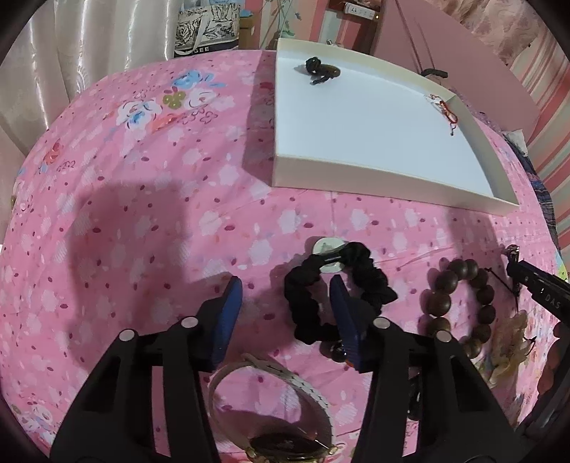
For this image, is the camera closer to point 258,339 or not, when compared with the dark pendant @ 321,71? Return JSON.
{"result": true}
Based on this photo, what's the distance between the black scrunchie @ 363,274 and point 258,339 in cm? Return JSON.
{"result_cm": 7.2}
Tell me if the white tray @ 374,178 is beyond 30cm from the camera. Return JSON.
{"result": false}
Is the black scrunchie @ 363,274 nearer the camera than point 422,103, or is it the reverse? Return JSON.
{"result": "black scrunchie @ 363,274"}
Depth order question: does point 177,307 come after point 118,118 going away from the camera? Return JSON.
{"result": false}
